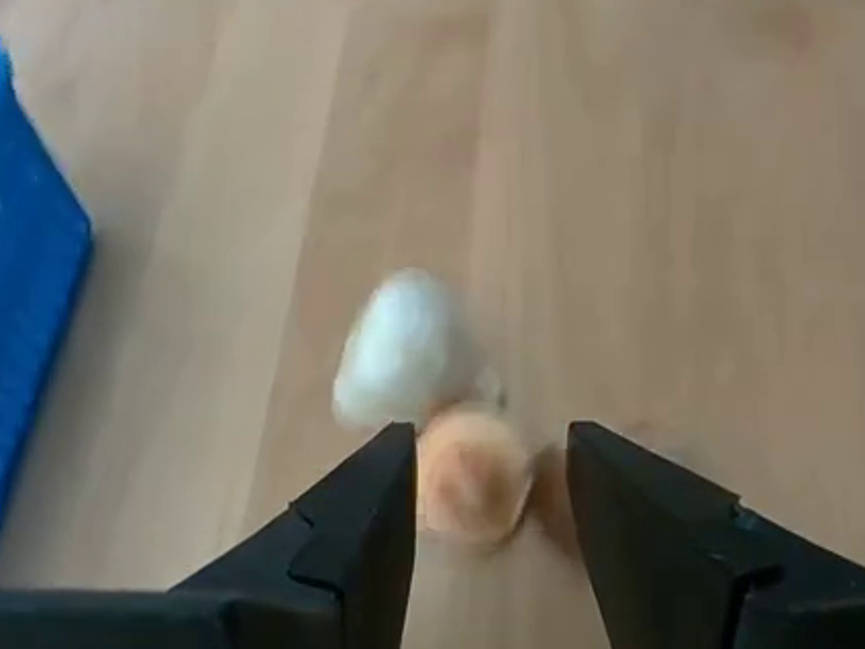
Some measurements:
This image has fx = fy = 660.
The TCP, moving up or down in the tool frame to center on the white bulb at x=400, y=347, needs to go 0.008 meters up.
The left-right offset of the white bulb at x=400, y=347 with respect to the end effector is 0.017 meters to the left.
